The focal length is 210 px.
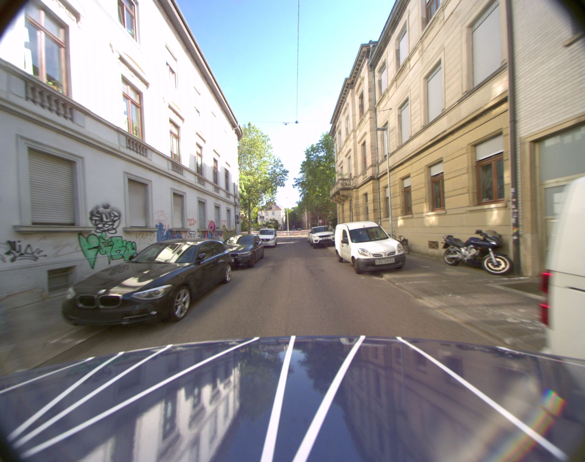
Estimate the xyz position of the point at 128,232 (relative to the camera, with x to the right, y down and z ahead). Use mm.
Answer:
(-5869, -19, 7279)

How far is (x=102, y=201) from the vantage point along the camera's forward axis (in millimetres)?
6497

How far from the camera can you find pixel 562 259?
4.38 ft

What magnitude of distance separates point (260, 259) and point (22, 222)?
8582mm

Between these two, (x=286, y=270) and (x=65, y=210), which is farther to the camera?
(x=286, y=270)

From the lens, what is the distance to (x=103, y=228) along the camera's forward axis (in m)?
6.48

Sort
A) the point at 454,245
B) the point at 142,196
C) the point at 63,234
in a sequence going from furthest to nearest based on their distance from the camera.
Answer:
the point at 142,196, the point at 454,245, the point at 63,234

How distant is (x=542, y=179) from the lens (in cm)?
484

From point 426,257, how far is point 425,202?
2446mm

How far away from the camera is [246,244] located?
10243 mm

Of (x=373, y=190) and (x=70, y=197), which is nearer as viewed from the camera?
(x=70, y=197)

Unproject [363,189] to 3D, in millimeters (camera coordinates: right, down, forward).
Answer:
(5394, -3363, 15774)

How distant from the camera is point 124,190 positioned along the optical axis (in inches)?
291

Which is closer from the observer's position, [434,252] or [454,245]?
[454,245]

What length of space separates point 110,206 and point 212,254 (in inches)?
166

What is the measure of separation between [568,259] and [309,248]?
17277 mm

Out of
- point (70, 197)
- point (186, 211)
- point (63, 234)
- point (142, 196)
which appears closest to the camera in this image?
point (63, 234)

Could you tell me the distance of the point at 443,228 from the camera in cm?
814

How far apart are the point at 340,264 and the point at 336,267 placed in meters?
0.70

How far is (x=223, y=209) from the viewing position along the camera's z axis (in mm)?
17544

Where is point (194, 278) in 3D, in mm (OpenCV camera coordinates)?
(-2118, 957, 4386)

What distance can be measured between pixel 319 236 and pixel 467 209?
1060 cm

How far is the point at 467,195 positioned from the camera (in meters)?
6.90
